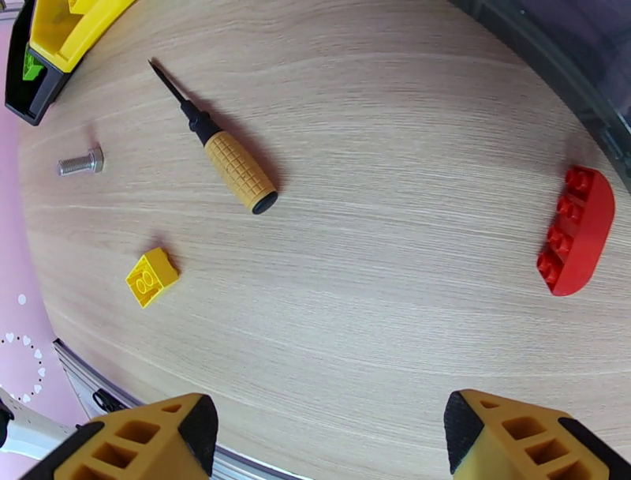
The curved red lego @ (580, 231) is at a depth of 11.8cm.
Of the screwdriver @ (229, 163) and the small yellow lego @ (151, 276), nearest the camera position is the screwdriver.
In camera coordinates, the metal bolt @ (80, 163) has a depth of 23.1cm.
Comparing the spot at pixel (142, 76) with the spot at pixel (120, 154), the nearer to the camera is the spot at pixel (142, 76).
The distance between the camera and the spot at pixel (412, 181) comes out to 17.0cm.
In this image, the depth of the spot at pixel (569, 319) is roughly 15.7cm.
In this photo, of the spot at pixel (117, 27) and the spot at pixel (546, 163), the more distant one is the spot at pixel (117, 27).
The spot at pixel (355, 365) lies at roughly 21.9cm from the camera.
